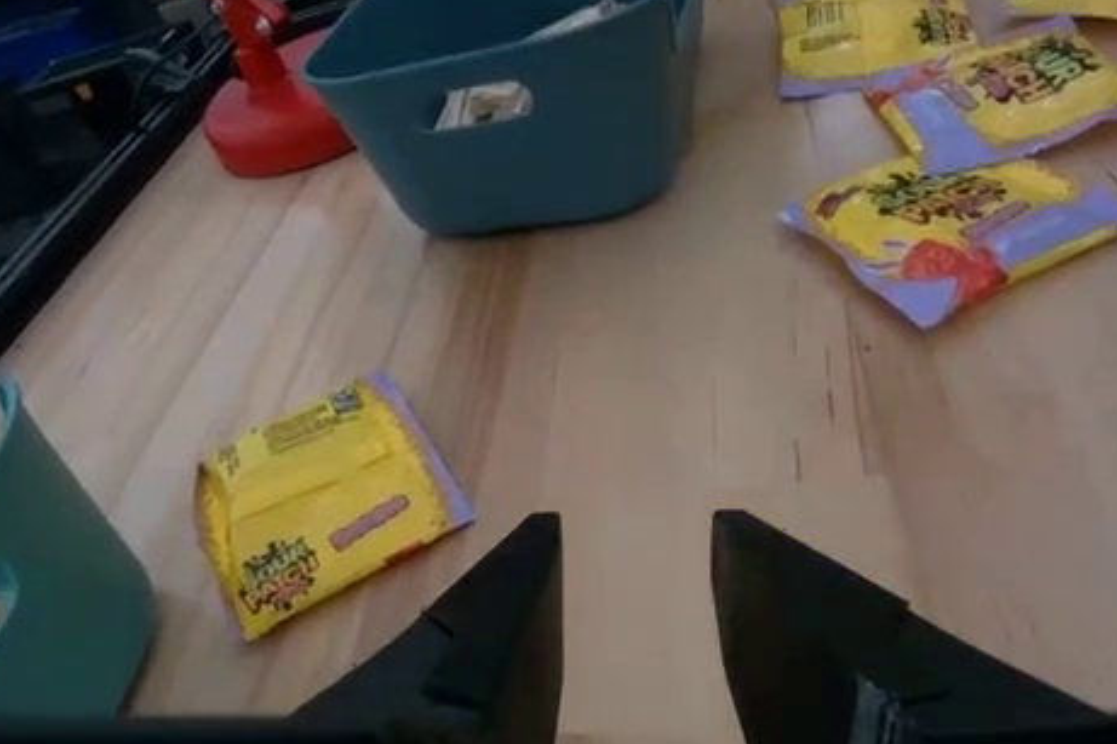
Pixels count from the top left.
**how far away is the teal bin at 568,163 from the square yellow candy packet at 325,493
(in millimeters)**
About 146 mm

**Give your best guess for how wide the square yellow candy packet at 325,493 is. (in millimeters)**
About 74 mm

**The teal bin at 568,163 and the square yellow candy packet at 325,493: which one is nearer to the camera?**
The square yellow candy packet

